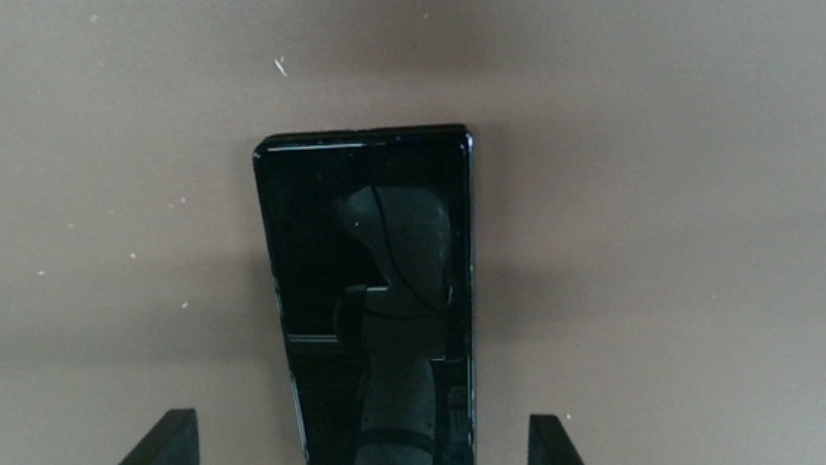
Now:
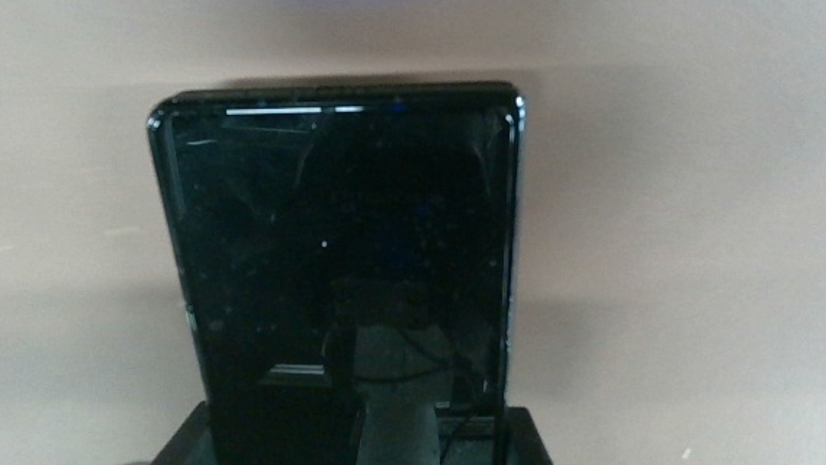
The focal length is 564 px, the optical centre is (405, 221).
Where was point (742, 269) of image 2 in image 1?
[580, 269]
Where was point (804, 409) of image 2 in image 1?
[650, 376]
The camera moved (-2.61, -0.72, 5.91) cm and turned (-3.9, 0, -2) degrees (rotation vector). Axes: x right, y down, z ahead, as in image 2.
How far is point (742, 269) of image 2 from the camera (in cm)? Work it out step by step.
In image 1: (580, 269)
Lens distortion: small
Corrected for the turn = (580, 269) rotated by (3.9, 0, 2) degrees = (578, 237)
Shift in x = 578 - 742 = -164 px
Pixels from centre = 578 - 405 = 173 px
Depth = (focal length * move right - pixels from centre * move ahead) / shift = (564 * (-2.61) - 173 * 5.91) / (-164) = (-1472.04 - 1022.43) / (-164) = -2494.47 / (-164) = 15.2 cm
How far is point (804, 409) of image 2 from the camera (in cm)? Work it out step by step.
In image 1: (650, 376)
Lens distortion: small
Corrected for the turn = (650, 376) rotated by (3.9, 0, 2) degrees = (641, 344)
Shift in x = 641 - 804 = -163 px
Pixels from centre = 641 - 405 = 236 px
Depth = (focal length * move right - pixels from centre * move ahead) / shift = (564 * (-2.61) - 236 * 5.91) / (-163) = (-1472.04 - 1394.76) / (-163) = -2866.8 / (-163) = 17.6 cm
